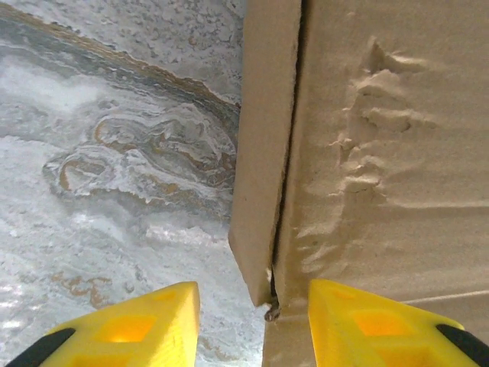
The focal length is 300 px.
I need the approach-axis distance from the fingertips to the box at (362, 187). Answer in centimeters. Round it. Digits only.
2

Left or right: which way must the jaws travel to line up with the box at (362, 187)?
right

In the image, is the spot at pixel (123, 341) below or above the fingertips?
below

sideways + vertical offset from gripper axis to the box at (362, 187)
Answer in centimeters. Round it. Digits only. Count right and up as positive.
(4, 3)

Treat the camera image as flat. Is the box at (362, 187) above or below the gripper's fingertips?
above

